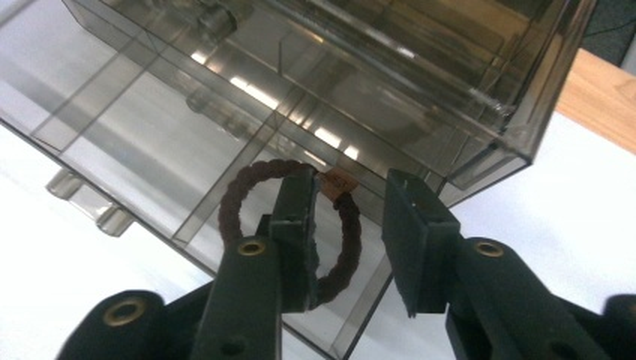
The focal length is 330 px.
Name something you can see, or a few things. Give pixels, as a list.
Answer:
- braided dark hair tie (351, 234)

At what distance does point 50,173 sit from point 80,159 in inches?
0.62

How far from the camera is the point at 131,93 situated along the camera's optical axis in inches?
7.61

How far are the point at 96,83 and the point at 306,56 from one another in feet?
0.51

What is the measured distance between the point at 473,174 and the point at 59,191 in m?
0.15

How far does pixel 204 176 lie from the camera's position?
0.18m

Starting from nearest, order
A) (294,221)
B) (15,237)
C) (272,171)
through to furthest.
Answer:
(294,221) → (272,171) → (15,237)

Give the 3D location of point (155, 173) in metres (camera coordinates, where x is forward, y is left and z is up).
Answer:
(0.179, 0.089, 0.004)

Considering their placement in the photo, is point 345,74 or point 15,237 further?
point 15,237

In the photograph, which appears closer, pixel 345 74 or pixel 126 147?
pixel 345 74

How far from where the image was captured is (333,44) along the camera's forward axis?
9.3 centimetres

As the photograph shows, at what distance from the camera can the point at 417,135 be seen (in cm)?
10.6

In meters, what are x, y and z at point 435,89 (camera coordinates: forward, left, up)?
(0.088, -0.032, 0.025)

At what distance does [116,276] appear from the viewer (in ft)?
0.52

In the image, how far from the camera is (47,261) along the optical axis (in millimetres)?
158

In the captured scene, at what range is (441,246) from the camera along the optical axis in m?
0.07

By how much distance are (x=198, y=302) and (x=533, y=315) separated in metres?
0.06

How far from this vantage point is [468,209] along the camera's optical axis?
19.1 centimetres
